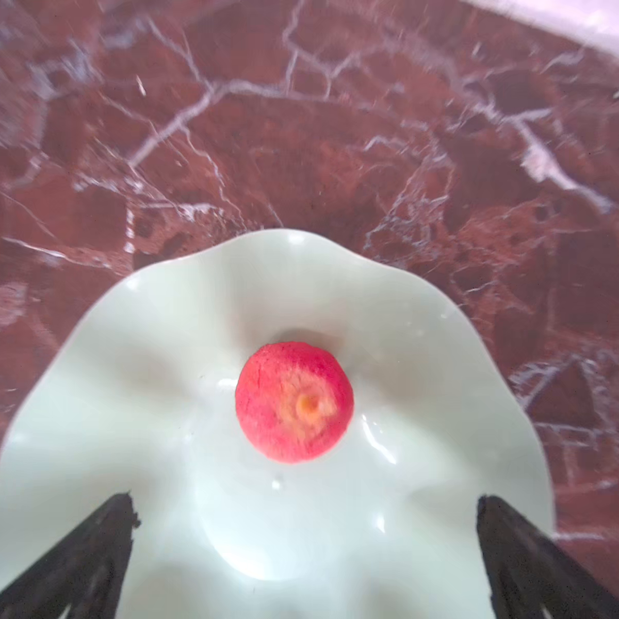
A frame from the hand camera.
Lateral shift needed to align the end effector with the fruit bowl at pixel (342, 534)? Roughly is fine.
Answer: Right 1 inch.
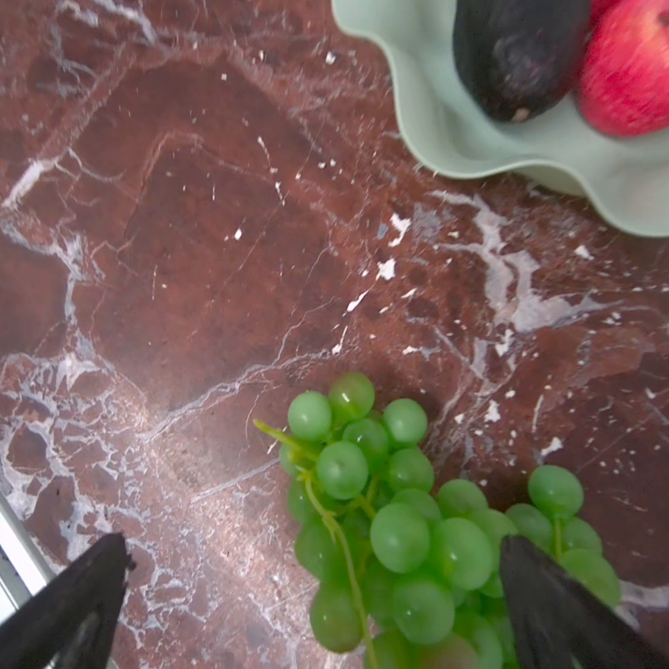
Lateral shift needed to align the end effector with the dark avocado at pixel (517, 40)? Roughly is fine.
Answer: Right 4 inches.
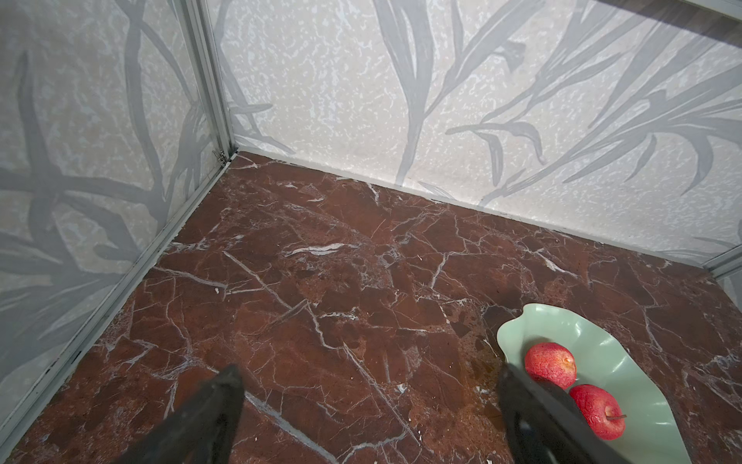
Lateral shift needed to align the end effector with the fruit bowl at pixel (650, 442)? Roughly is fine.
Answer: Right 14 inches.
